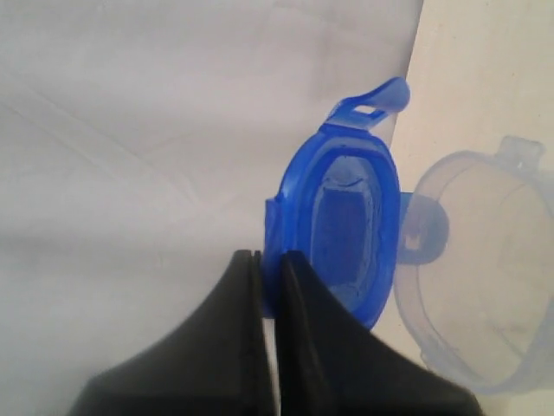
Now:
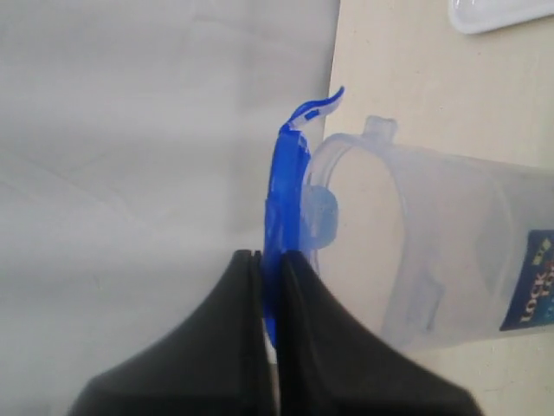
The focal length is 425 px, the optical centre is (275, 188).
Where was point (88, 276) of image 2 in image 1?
[153, 254]
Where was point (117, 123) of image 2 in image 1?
[191, 108]
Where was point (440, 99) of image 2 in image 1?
[537, 106]
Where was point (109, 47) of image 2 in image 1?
[190, 32]
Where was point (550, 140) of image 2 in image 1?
out of view
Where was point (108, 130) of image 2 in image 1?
[182, 114]
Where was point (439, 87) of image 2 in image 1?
[537, 93]
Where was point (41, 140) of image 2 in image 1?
[120, 120]
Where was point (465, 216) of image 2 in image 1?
out of view
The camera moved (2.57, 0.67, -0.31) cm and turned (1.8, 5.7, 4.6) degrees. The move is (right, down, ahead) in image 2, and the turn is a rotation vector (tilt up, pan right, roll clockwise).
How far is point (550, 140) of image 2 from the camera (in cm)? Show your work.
Same point in image 1: out of view, so can't triangulate
Depth ≈ 25.7 cm
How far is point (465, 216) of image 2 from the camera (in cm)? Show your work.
Same point in image 1: out of view, so can't triangulate
Depth ≈ 13.2 cm
